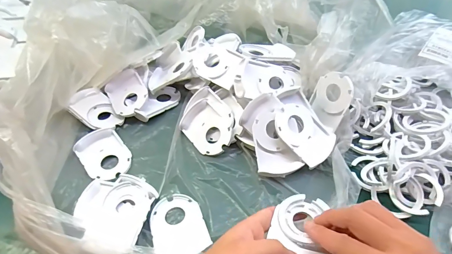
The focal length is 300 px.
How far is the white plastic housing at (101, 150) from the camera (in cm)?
40.0
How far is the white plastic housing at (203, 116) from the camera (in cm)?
42.1
